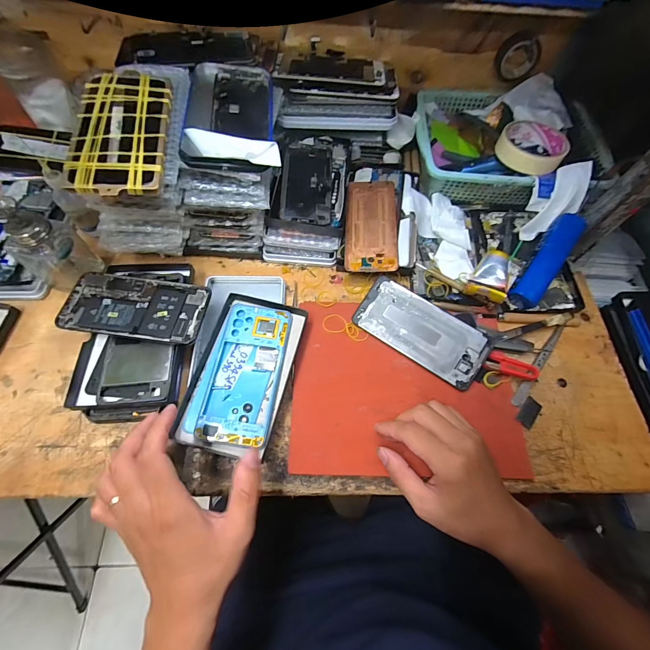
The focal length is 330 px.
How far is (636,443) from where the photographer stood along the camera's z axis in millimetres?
365

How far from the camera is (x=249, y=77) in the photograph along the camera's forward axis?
1.355 feet

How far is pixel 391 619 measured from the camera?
35.0 centimetres

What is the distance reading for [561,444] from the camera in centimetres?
36.2

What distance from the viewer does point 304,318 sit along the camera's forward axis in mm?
393

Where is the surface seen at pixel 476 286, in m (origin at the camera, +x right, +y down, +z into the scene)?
(0.182, -0.046, 0.398)

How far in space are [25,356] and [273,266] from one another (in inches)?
12.04

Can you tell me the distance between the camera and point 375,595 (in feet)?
1.26

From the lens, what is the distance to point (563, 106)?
0.48 m

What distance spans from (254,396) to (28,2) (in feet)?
1.89

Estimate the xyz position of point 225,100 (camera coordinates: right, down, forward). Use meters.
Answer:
(-0.115, -0.260, 0.384)

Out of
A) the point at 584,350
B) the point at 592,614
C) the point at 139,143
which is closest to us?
the point at 592,614

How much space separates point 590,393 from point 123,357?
535mm

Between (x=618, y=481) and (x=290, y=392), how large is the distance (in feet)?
1.18

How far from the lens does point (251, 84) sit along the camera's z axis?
1.342 feet

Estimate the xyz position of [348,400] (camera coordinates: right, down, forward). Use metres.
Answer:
(0.026, 0.085, 0.371)

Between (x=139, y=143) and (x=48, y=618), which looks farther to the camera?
(x=48, y=618)

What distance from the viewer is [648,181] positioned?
13.63 inches

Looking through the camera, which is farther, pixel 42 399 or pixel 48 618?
pixel 48 618

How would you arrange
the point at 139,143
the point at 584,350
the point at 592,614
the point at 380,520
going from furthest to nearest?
the point at 380,520 → the point at 584,350 → the point at 139,143 → the point at 592,614

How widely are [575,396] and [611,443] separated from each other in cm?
5.7

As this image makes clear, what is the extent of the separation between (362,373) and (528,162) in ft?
1.15

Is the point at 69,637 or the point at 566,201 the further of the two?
the point at 69,637
